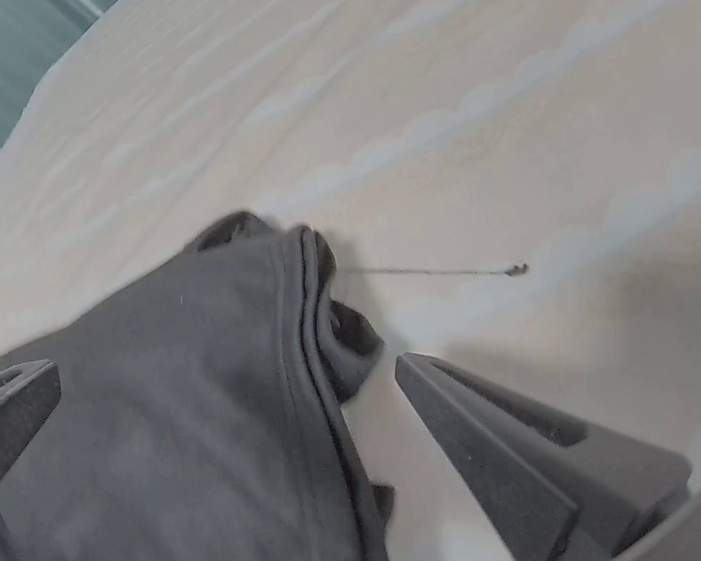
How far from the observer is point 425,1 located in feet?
0.621

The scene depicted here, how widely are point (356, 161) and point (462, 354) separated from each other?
96mm

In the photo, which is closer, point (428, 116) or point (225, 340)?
point (225, 340)

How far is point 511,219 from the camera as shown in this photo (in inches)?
5.45

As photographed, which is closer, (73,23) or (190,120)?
(190,120)

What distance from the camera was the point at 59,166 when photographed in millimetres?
370

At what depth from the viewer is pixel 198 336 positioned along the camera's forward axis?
0.136 metres

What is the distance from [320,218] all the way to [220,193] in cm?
7.4

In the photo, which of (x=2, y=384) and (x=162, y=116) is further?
(x=162, y=116)

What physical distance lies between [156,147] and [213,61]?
9.9 cm

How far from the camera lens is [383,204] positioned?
0.529ft

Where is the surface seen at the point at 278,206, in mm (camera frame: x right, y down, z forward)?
(-36, -37, 184)

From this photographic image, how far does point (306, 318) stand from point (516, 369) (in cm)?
7.0

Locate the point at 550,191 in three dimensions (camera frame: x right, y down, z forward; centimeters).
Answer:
(7.5, -2.8, 13.5)

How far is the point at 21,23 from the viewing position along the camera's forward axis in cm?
86.0

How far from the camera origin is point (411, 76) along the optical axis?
0.578ft

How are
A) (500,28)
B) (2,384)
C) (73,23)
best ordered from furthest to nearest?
(73,23) > (500,28) > (2,384)

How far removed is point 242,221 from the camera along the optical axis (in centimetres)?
16.8

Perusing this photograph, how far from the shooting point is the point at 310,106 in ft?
0.653

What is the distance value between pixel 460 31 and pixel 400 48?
3.4 cm

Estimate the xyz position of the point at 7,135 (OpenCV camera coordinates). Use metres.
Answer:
(-1.818, -0.706, 1.305)

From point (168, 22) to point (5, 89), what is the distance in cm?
161.4

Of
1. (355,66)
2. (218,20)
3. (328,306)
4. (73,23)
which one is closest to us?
(328,306)
